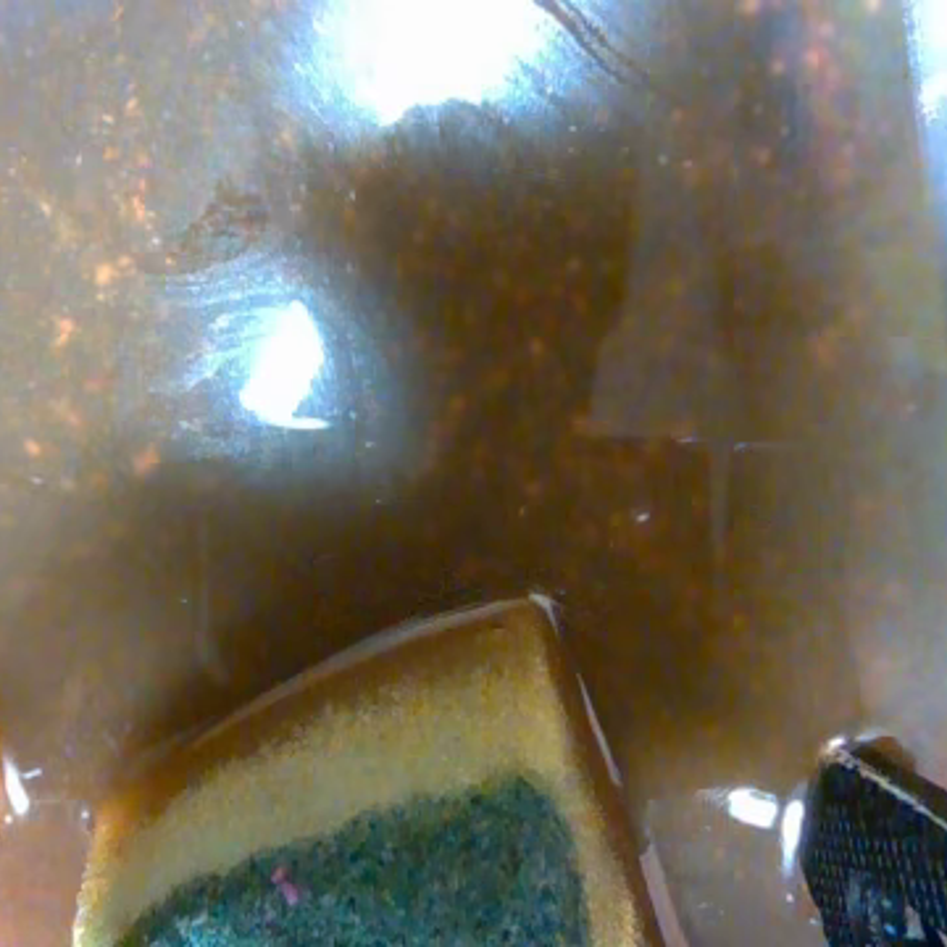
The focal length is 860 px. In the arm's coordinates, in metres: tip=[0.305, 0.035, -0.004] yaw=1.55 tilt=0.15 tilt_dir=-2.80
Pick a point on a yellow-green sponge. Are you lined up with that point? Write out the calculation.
Yellow-green sponge: at (343, 774)
Going straight down, the gripper lands at: (387, 783)
Gap right in the picture ~ -0.003 m
Gap up in the picture ~ 0.009 m
Picture right, in the arm's axes = (cos(yaw), sin(yaw)) = (cos(1.55), sin(1.55)) = (0.021, 1.000)
Picture up, in the arm's axes = (-sin(yaw), cos(yaw)) = (-1.000, 0.021)
Move = gap right * picture right + gap up * picture up = -0.003 * (0.021, 1.000) + 0.009 * (-1.000, 0.021) = (-0.009, -0.003) m
New position = tip + move = (0.305, 0.035) + (-0.009, -0.003) = (0.296, 0.032) m
Distance to move = sqrt((-0.009)**2 + (-0.003)**2) = 0.009 m
Lined up (within 0.02 m)? 0.009 < 0.02, so yes
